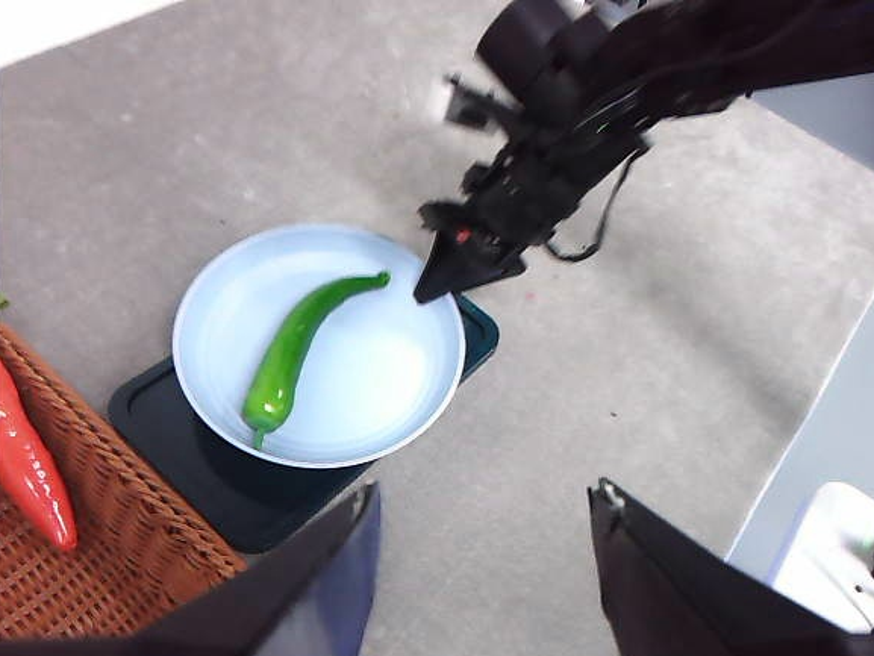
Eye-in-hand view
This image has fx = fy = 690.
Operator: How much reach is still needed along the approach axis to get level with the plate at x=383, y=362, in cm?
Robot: Roughly 39.2 centimetres
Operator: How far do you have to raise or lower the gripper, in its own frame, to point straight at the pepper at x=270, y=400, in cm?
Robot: 11.6 centimetres down
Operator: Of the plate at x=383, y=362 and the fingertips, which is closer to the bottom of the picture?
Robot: The fingertips
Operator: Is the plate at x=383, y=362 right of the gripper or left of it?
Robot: Left
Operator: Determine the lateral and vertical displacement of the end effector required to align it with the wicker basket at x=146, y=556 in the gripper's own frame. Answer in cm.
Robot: 20.2 centimetres left / 17.8 centimetres down
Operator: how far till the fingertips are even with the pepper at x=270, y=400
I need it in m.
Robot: Roughly 0.316 metres
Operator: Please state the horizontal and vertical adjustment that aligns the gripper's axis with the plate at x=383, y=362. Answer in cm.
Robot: 8.2 centimetres left / 11.6 centimetres down
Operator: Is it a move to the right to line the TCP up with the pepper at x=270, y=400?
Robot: No
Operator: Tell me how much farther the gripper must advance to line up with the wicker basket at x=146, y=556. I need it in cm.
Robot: Roughly 22.9 centimetres
